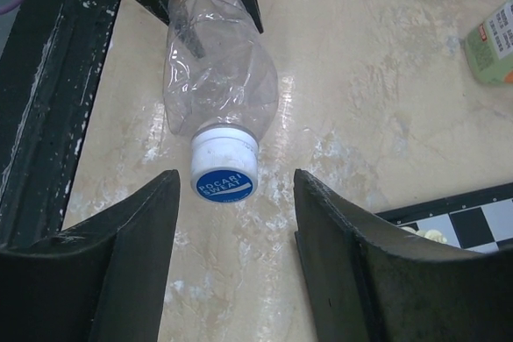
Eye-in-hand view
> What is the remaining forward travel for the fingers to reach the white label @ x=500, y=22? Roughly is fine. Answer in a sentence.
The approach-axis offset between the TCP and the white label @ x=500, y=22 is 25cm.
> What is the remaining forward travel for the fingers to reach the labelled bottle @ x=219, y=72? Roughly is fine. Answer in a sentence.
The approach-axis offset between the TCP and the labelled bottle @ x=219, y=72 is 5cm.
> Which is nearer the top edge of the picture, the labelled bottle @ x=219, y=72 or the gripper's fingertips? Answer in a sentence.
The labelled bottle @ x=219, y=72 is closer to the top edge than the gripper's fingertips.
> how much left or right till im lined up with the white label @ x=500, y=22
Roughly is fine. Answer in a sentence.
For the fingers to line up with the white label @ x=500, y=22, the hand should shift 28cm to the right.
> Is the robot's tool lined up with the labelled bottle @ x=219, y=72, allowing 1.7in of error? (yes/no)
Yes.
